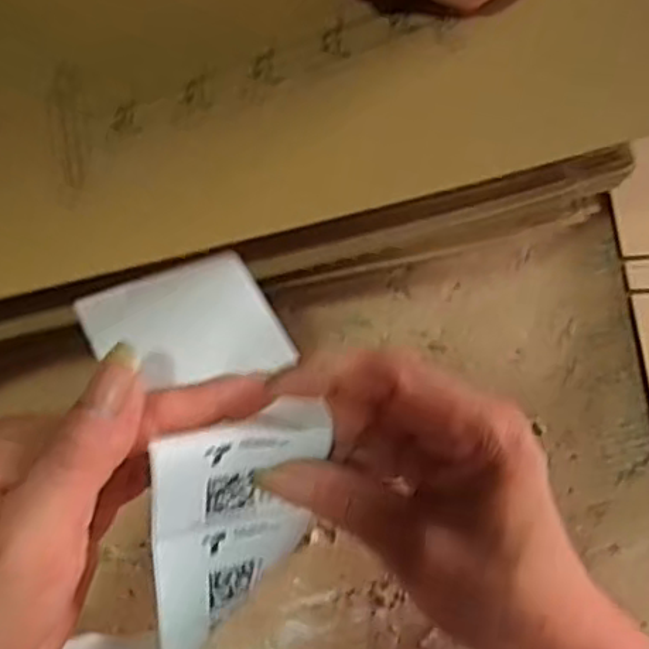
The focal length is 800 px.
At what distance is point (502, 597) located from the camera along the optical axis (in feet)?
0.839

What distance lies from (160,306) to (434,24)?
194 mm

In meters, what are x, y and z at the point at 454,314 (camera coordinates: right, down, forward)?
(0.102, -0.008, 0.624)

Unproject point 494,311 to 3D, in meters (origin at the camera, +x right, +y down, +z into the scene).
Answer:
(0.133, -0.010, 0.622)

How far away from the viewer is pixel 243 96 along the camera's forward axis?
0.393 meters

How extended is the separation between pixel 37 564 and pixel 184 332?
0.323ft

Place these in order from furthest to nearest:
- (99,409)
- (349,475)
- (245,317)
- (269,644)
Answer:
(269,644), (245,317), (349,475), (99,409)

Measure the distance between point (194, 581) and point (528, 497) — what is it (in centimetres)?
12.3

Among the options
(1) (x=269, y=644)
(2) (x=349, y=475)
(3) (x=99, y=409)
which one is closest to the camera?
(3) (x=99, y=409)

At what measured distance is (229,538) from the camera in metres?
0.290

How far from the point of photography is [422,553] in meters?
0.259

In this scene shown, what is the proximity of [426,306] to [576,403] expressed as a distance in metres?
0.137

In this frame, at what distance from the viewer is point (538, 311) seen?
618 mm

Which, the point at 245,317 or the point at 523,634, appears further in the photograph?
the point at 245,317

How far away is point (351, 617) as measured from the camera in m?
0.564

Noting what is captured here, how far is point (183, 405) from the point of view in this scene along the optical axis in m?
0.270

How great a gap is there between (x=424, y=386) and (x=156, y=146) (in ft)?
0.661

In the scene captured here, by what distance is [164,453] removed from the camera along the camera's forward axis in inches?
10.16

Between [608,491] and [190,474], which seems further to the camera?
[608,491]

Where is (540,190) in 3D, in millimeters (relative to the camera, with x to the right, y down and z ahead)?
(116, -72, 426)

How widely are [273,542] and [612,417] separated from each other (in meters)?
0.373

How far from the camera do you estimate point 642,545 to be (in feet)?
1.865

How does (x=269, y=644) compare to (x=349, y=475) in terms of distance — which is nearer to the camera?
(x=349, y=475)
